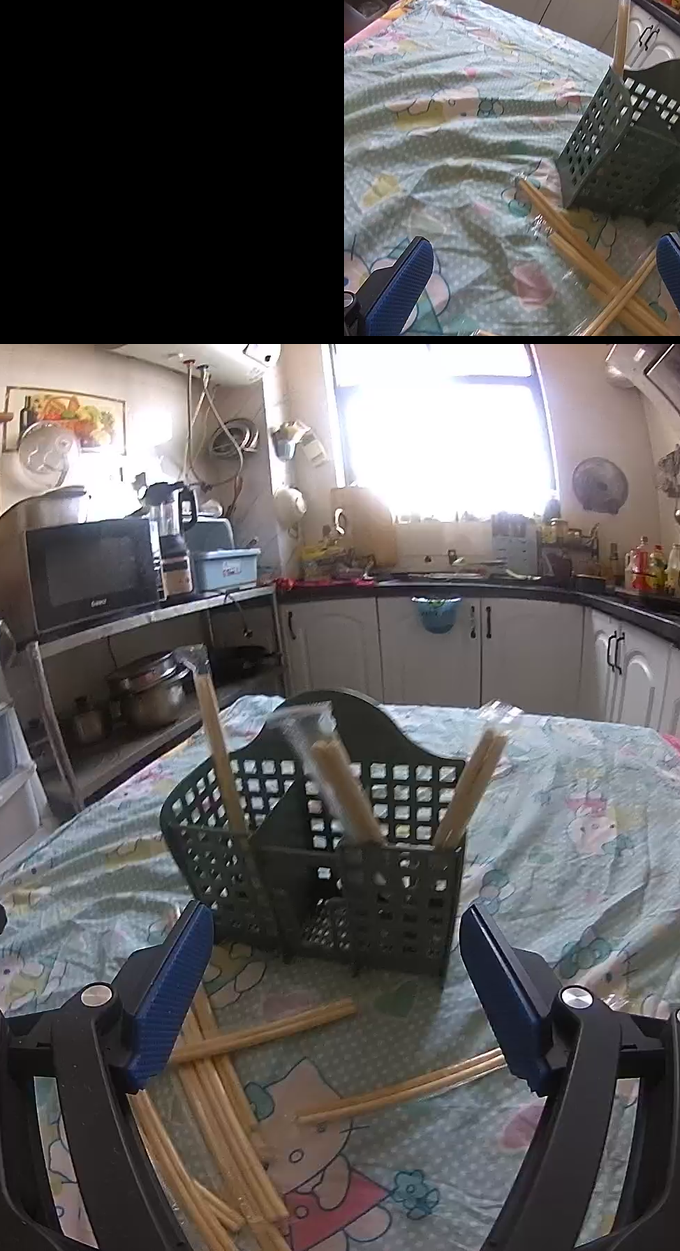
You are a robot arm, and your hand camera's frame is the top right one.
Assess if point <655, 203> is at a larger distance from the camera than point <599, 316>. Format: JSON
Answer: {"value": true}
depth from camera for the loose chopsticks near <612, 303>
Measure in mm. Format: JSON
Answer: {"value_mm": 202}
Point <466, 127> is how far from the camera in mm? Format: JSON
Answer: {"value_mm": 281}
